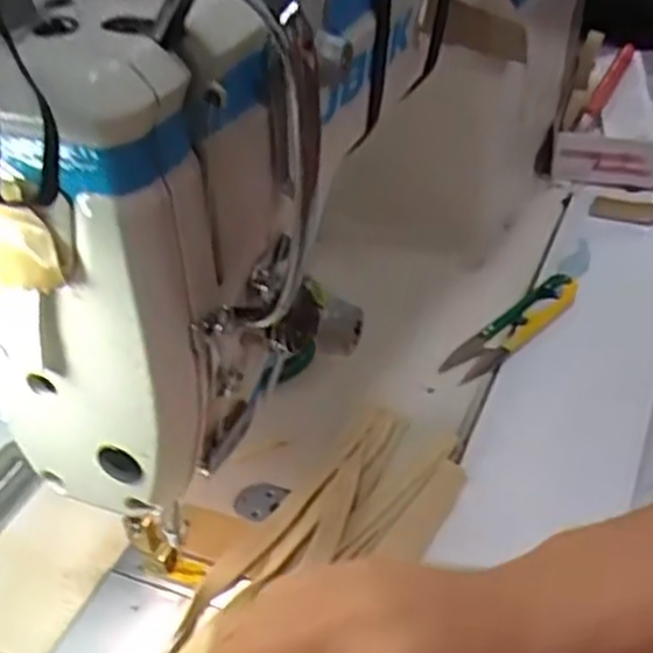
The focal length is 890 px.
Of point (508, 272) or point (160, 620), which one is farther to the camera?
point (508, 272)

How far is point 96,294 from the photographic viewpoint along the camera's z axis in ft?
0.79

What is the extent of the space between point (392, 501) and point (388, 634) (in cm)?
14.3

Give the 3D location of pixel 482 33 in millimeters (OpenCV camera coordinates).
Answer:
(67, -125, 410)

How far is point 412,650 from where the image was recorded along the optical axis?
0.24 metres

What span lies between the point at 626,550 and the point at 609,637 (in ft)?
0.12

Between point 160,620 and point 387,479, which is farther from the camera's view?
point 387,479

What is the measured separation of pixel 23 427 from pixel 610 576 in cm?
19.9

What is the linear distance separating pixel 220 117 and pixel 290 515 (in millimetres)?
203

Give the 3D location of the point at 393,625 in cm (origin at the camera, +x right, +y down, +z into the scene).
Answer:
(1.9, 8.5, 24.5)

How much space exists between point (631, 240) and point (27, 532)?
1.284 feet

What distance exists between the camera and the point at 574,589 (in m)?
0.27

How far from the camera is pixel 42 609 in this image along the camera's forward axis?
0.35 m

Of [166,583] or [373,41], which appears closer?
[373,41]

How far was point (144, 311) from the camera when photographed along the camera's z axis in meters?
0.24

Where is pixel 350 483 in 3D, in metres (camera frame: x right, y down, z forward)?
(0.010, 0.070, 0.392)

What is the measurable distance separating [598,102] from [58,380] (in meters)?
0.49

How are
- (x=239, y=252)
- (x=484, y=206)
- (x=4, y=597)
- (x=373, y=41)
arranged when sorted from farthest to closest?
1. (x=484, y=206)
2. (x=4, y=597)
3. (x=373, y=41)
4. (x=239, y=252)

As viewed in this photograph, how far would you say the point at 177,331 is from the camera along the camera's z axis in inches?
9.97

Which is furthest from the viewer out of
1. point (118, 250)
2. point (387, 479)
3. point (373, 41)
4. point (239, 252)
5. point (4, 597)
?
point (387, 479)

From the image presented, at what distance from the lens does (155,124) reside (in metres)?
0.22

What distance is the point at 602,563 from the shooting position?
0.29m

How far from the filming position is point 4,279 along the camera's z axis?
0.807ft
